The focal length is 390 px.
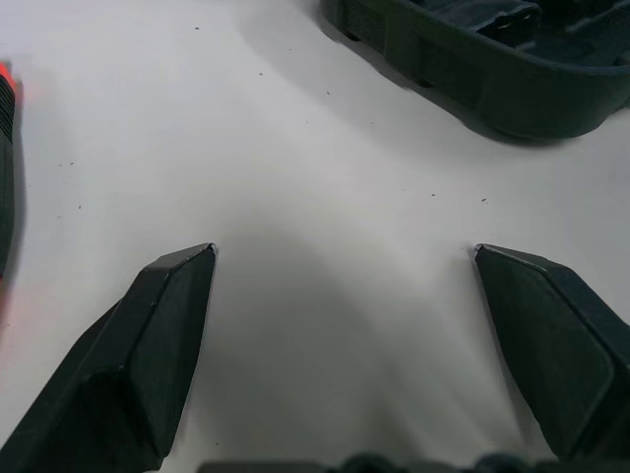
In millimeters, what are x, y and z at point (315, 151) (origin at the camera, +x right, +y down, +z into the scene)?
(0, -29, 131)

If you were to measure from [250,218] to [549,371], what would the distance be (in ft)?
0.27

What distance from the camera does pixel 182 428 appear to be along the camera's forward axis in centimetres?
8.3

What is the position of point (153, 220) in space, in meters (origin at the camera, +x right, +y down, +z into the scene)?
(-0.048, -0.005, 0.116)

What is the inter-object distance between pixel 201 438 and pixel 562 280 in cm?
7.9

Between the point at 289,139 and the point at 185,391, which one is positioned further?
the point at 289,139

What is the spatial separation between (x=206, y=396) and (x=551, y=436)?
0.228 ft

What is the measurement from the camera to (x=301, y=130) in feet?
0.45

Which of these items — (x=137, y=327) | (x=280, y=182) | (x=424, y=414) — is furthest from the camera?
(x=280, y=182)

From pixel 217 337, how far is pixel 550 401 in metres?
0.07

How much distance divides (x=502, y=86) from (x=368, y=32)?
0.06 metres

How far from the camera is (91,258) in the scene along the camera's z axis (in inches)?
4.24

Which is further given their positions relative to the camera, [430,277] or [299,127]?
[299,127]

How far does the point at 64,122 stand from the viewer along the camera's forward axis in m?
0.14

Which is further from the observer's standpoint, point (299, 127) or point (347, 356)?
point (299, 127)

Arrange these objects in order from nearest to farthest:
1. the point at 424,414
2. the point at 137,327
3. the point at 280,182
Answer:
1. the point at 137,327
2. the point at 424,414
3. the point at 280,182

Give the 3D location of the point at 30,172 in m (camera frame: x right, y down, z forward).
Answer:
(-0.095, -0.022, 0.128)

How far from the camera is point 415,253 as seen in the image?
106mm

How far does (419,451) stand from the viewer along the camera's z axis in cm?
8.0

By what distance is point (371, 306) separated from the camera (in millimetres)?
98

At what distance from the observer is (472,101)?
125 mm

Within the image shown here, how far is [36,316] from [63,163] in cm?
5.9

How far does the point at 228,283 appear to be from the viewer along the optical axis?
0.10 metres
